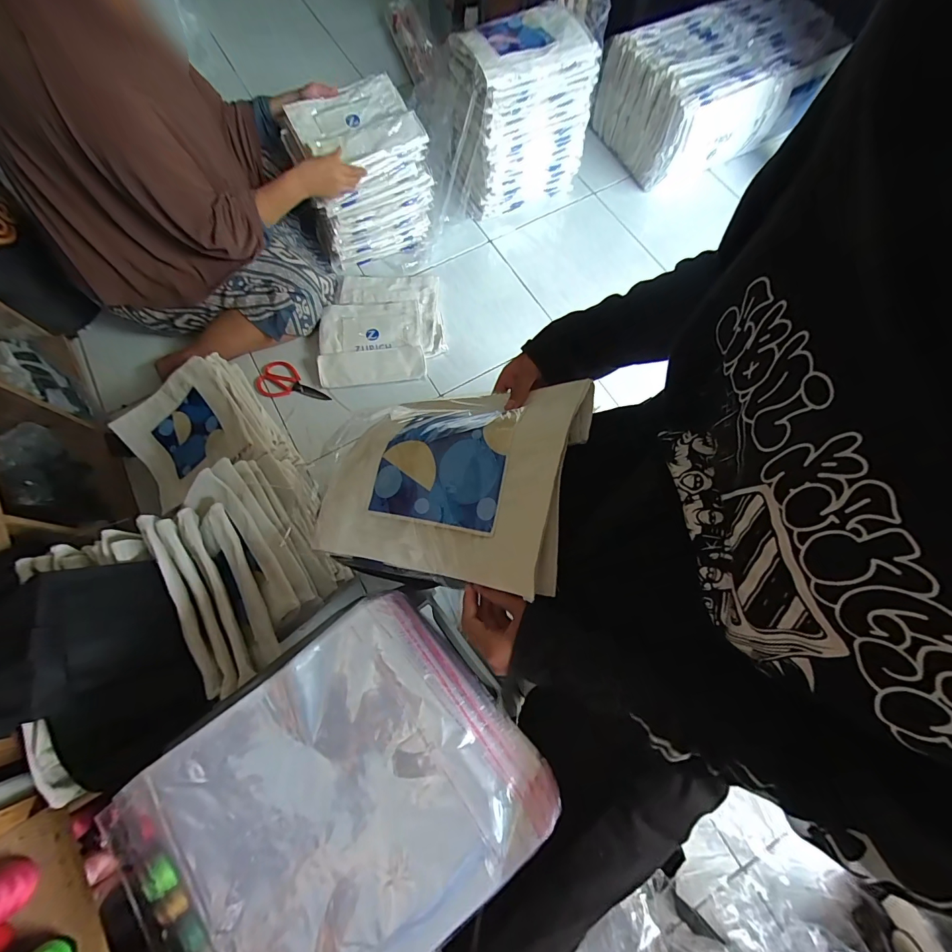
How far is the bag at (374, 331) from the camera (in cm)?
114.3
